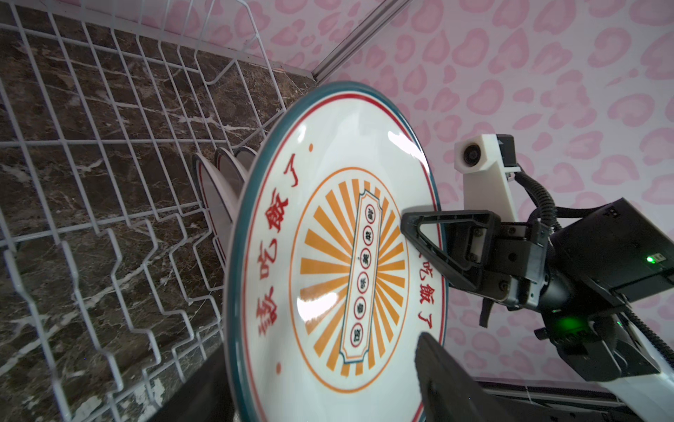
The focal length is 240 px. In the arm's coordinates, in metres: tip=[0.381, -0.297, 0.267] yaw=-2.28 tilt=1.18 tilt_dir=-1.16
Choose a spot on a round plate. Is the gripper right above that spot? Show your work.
Round plate: pixel (335, 295)
Spot straight below the gripper: (297, 348)
Gap right in the picture ≈ 0.024 m
Gap up in the picture ≈ 0.024 m
Picture right, in the arm's axes = (cos(yaw), sin(yaw)) = (cos(-2.28), sin(-2.28)) = (-0.651, -0.759)
Picture up, in the arm's axes = (-sin(yaw), cos(yaw)) = (0.759, -0.651)
Move = gap right × picture right + gap up × picture up = 0.024 × (-0.651, -0.759) + 0.024 × (0.759, -0.651) = (0.003, -0.034) m
New position = tip + move = (0.381, -0.297) + (0.003, -0.034) = (0.384, -0.331) m
Distance to move = √(0.003² + (-0.034)²) = 0.034 m
Lined up (within 0.02 m)? 0.034 ≥ 0.02, so no
